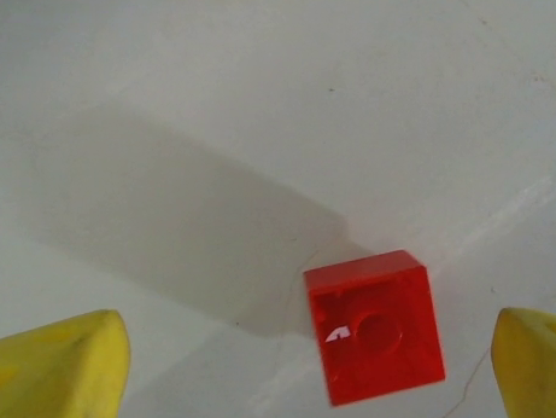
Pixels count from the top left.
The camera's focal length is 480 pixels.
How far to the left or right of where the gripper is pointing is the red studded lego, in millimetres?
right: 16 mm
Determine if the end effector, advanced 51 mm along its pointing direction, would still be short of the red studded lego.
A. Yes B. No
B
